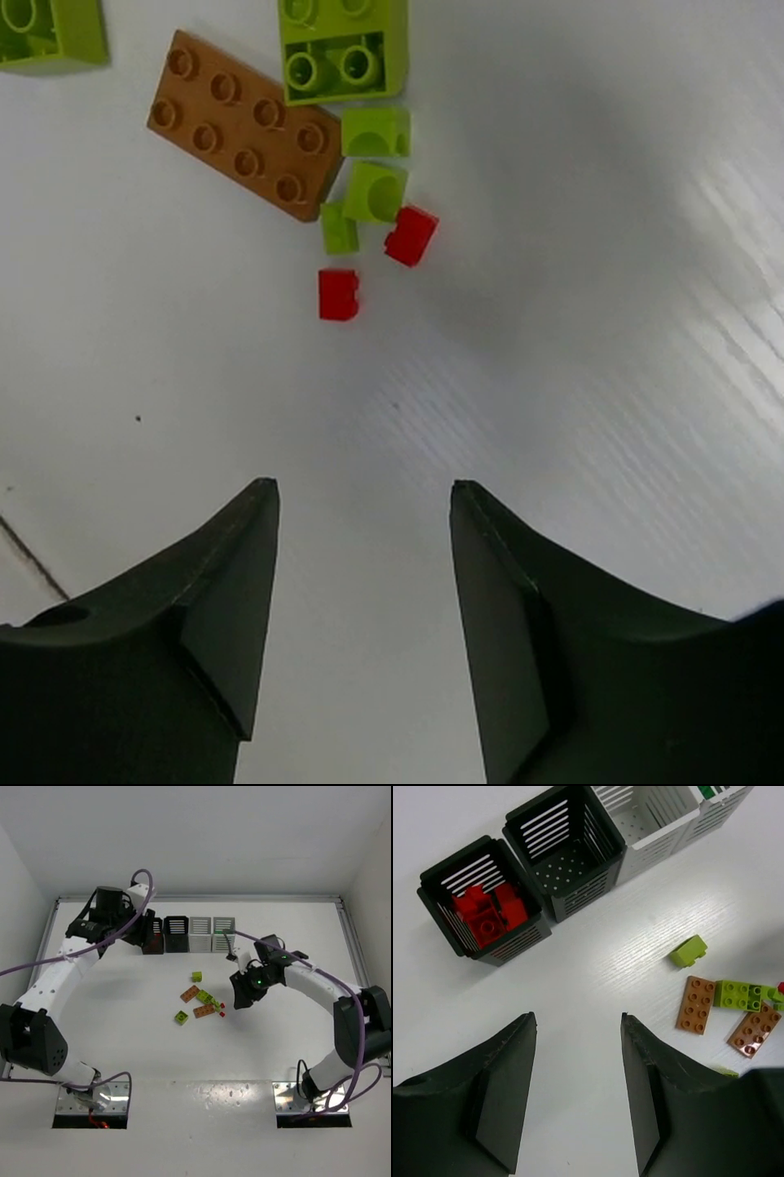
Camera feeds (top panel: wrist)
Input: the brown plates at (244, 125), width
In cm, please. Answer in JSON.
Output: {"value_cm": 3.2}
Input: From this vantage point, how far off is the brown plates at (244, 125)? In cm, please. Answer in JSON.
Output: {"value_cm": 19.5}
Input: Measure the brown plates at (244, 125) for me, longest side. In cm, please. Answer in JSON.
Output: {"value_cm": 6.4}
